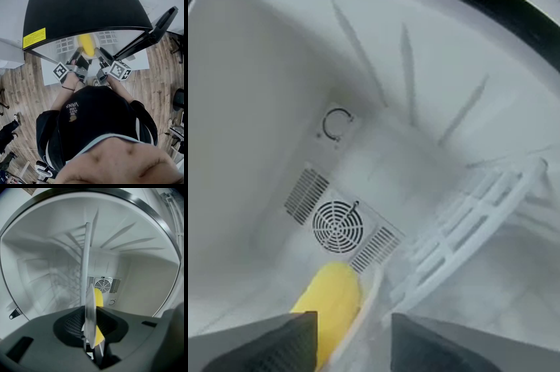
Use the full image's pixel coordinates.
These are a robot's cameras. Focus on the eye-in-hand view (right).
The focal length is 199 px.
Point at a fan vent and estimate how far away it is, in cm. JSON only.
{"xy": [334, 224], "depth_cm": 29.2}
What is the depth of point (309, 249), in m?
0.323
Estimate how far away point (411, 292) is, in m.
0.122
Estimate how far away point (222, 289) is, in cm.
27.1
